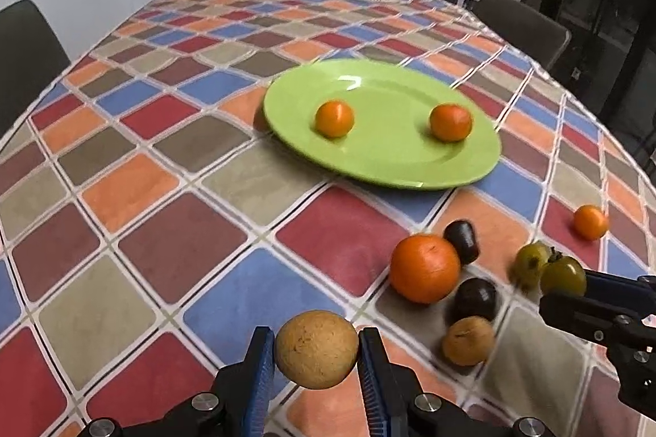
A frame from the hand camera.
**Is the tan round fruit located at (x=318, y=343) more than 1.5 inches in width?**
No.

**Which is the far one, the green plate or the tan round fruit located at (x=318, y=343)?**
The green plate.

